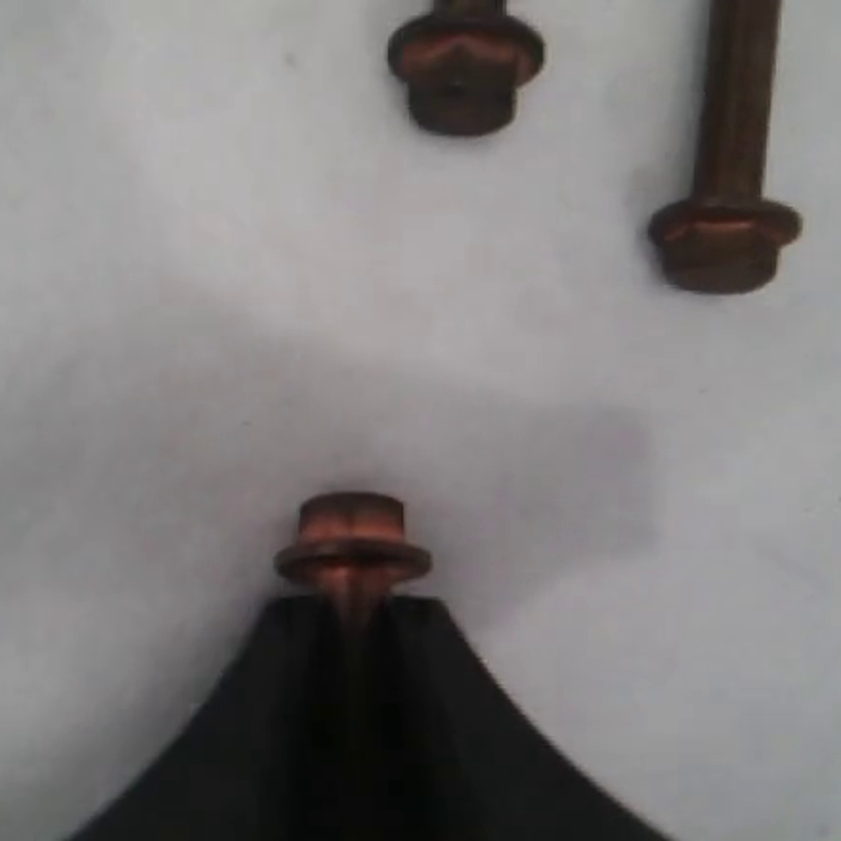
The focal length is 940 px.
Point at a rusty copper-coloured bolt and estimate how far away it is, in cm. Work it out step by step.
Pixel: (463, 58)
Opposite edges: (390, 67), (541, 67)
Span in pixels = 541 - 390 = 151 px
Real span ≈ 1.8 cm
Distance = focal length * real span / span in pixels = 940 * 1.8 / 151 = 11.2 cm
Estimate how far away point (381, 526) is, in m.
0.11
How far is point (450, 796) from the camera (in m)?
0.07
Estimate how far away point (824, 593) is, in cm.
14.9
